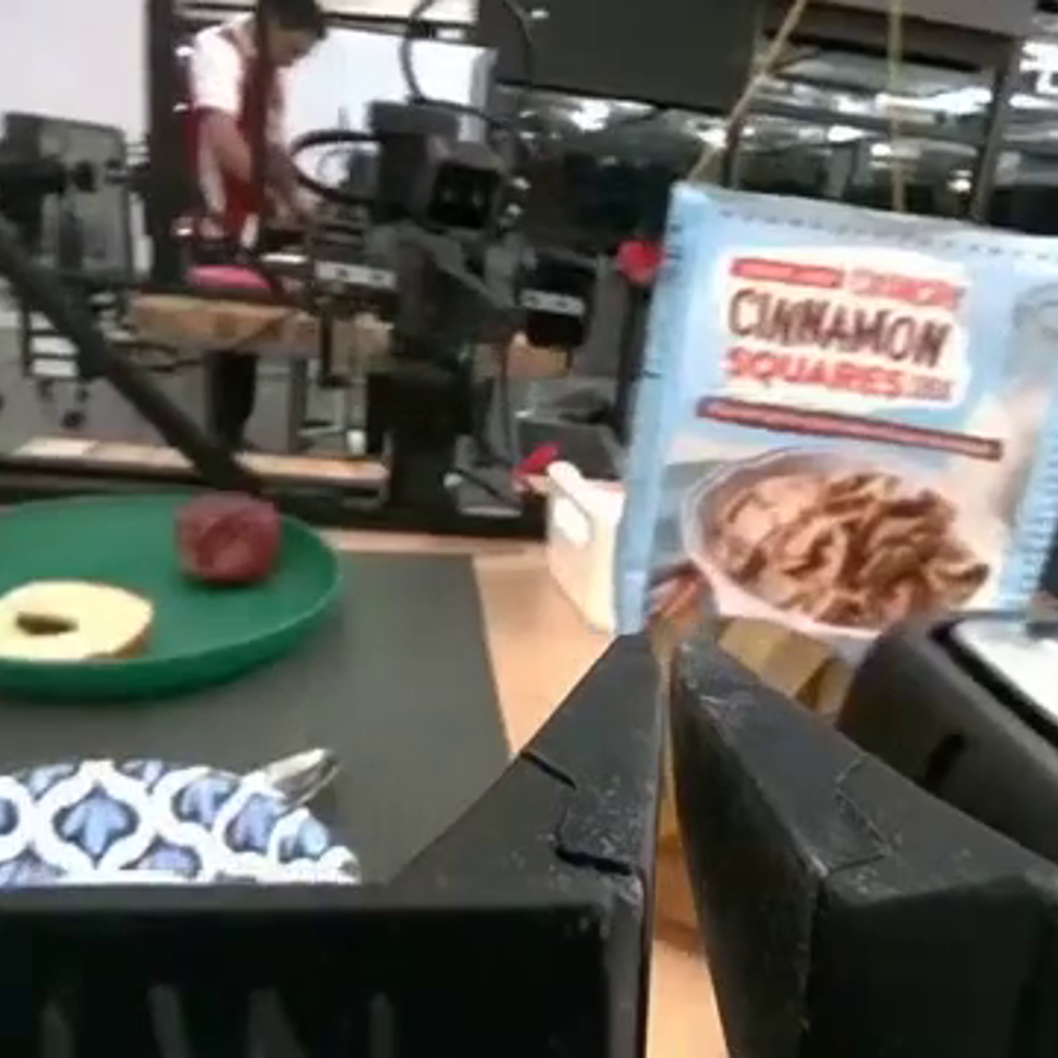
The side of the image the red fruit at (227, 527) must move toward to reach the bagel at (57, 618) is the left.
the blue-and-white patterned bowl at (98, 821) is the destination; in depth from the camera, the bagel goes closer
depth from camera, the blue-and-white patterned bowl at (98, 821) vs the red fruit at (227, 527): closer
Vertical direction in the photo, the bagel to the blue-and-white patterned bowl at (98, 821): down.
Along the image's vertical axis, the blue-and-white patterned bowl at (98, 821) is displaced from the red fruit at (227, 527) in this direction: down.
